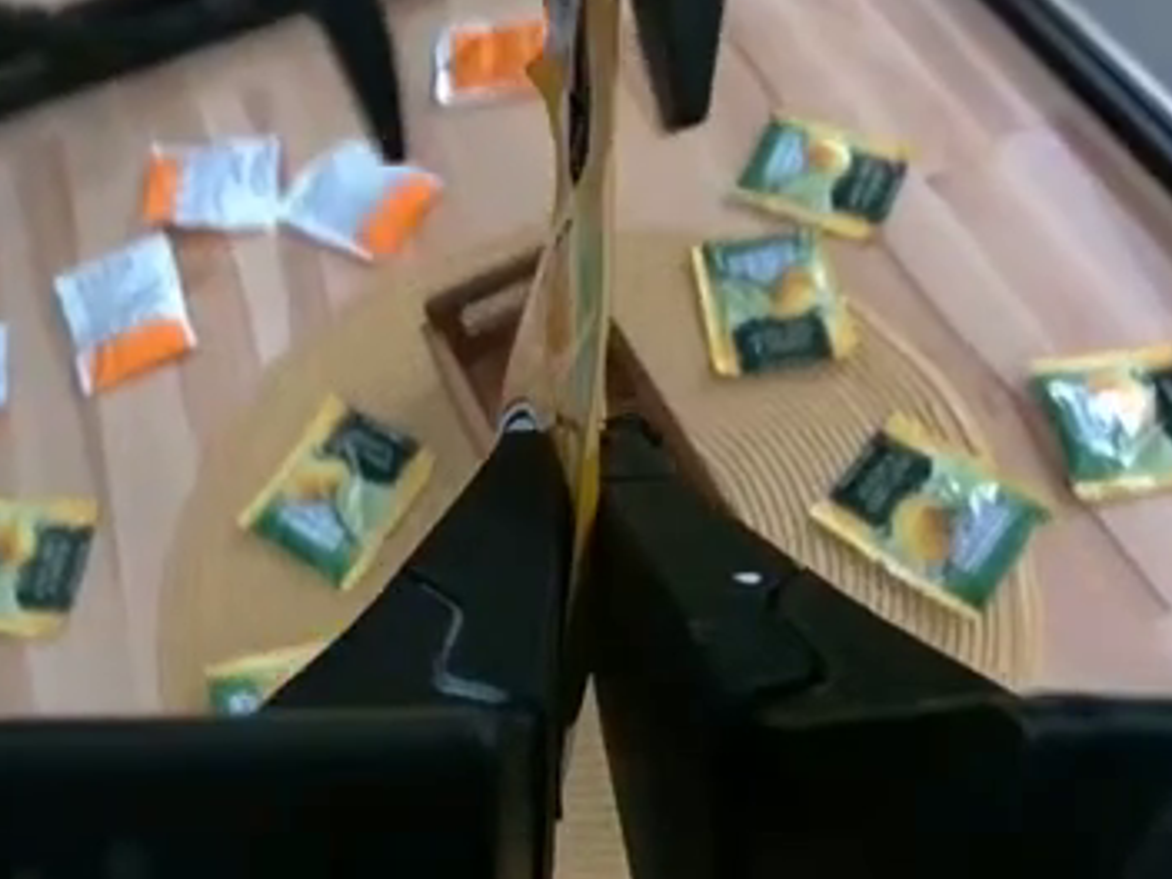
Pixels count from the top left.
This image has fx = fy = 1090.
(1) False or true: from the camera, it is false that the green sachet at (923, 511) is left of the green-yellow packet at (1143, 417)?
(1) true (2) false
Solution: 2
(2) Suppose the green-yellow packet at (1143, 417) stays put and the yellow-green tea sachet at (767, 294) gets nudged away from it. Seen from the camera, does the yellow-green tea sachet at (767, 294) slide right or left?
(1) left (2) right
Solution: 1
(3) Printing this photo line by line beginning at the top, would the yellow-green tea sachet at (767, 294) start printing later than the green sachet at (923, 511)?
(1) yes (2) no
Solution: 2
